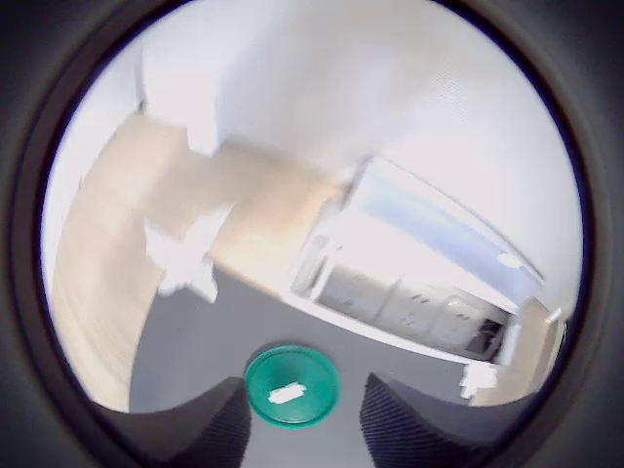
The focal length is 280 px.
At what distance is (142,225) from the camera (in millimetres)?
255

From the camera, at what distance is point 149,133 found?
30.8 cm

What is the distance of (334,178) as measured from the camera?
0.902 feet

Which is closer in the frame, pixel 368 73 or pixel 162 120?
pixel 368 73

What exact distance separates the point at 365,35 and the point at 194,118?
9.02 inches

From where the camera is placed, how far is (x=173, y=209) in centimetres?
26.7

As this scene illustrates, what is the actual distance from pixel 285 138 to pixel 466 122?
17.6 centimetres

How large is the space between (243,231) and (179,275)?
8.1 cm

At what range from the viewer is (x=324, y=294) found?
379mm

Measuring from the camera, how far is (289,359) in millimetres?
224

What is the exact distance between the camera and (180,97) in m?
0.240

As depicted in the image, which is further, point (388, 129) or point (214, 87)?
point (214, 87)

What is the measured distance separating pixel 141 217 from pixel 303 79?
0.766 ft

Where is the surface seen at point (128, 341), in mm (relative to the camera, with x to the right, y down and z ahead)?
(-208, 112, 201)

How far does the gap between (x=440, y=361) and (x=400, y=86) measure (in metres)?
0.263

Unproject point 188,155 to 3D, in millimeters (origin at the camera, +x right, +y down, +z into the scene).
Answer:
(-158, -109, 295)

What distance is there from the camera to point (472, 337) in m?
0.359

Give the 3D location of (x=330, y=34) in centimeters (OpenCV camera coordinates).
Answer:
(1.0, -14.3, 12.7)

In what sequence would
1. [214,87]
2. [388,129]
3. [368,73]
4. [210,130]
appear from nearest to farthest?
[368,73]
[388,129]
[214,87]
[210,130]

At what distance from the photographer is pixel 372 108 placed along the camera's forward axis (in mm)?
180

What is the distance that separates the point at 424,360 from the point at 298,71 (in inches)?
11.47

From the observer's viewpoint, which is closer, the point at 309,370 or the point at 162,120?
the point at 309,370

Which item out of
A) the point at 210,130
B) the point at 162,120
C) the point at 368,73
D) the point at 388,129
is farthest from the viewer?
the point at 162,120
